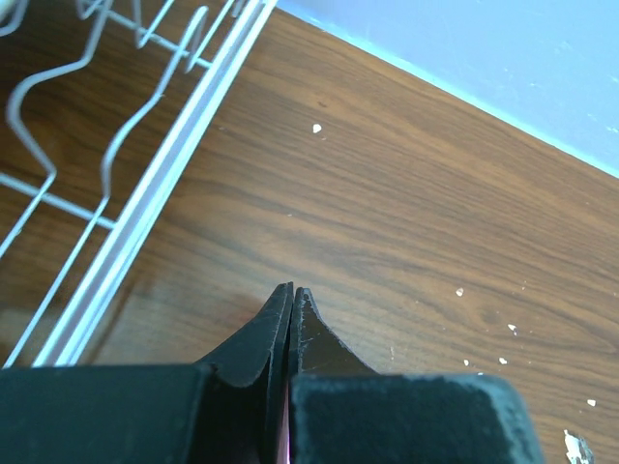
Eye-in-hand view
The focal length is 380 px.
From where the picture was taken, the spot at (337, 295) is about 23.5 cm away.
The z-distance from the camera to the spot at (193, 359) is 20.5 cm.
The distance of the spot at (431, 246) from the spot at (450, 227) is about 2.2 cm.
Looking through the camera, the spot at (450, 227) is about 26.9 cm away.
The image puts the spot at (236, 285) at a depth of 22.0 cm.
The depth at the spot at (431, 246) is 26.2 cm.
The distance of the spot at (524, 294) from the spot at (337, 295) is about 14.6 cm.
